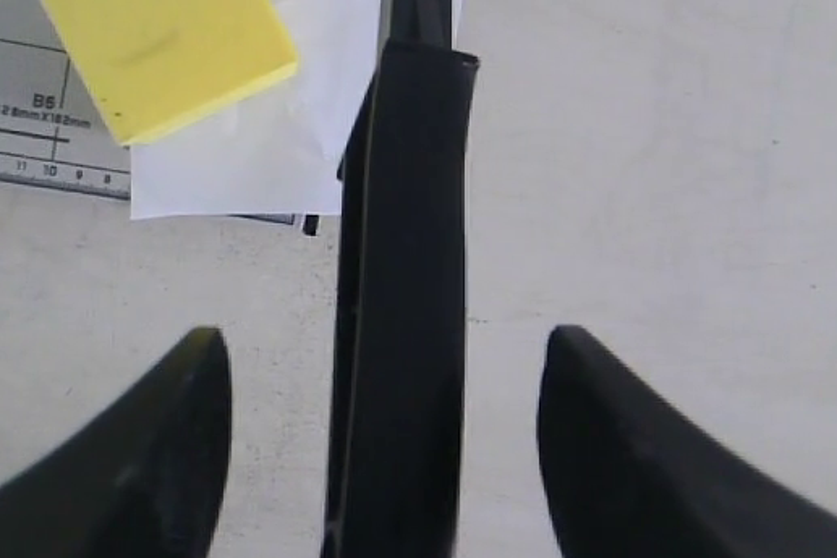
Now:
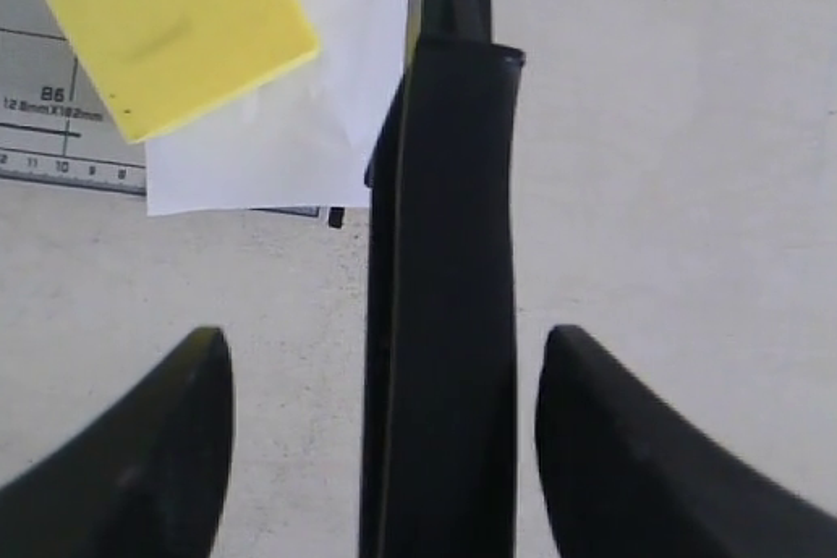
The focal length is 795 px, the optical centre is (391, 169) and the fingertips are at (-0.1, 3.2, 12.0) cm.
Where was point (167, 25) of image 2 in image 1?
[157, 35]
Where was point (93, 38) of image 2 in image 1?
[87, 44]
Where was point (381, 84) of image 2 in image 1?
[353, 98]
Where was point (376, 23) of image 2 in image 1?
[351, 44]
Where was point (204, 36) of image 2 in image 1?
[192, 47]
